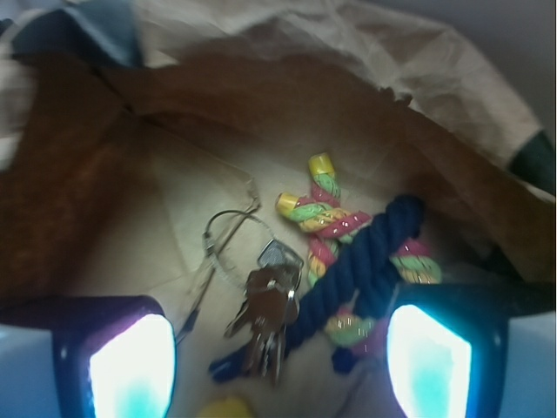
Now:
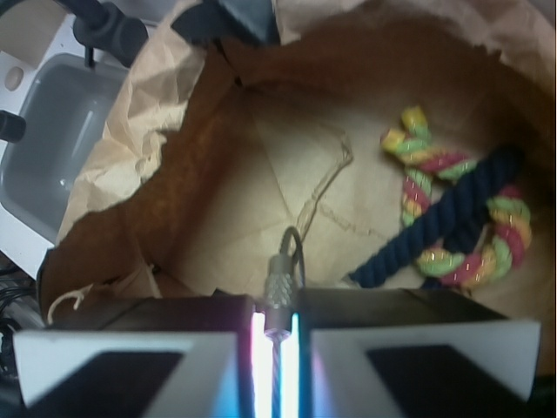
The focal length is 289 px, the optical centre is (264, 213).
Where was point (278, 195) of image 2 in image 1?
[172, 246]
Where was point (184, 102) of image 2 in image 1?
[17, 132]
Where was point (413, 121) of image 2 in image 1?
[319, 170]
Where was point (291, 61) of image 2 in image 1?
[188, 93]
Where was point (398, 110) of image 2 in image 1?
[307, 155]
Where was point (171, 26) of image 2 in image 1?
[1, 37]
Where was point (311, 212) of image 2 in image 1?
[210, 268]
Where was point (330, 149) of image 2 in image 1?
[235, 194]
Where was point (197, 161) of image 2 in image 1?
[75, 201]
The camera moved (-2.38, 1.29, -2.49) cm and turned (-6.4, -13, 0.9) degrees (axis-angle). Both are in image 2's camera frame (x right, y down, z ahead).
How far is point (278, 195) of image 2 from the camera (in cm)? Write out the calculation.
Same point in image 1: (172, 246)
Lens distortion: small
Corrected for the turn = (172, 246) rotated by (6.4, 13, -0.9) degrees = (241, 214)
Disparity in x = 241 - 278 = -37 px
Pixels from centre = 241 - 264 = -23 px
Depth = (focal length · move right - pixels from centre · move ahead) / disparity = (289 · (-2.38) - (-23) · (-2.49)) / (-37) = (-687.82 - 57.27) / (-37) = -745.09 / (-37) = 20.1 cm
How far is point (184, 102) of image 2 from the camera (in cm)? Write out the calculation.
Same point in image 1: (17, 132)
Lens distortion: too large to triangulate
Estimated depth ≈ 11.6 cm
